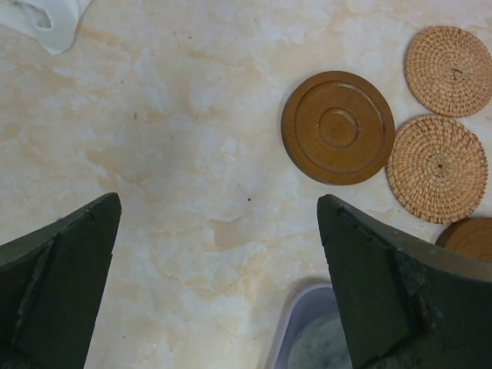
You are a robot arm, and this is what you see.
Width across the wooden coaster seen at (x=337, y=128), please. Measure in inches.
4.3 in

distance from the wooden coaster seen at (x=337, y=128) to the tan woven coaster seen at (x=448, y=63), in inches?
5.7 in

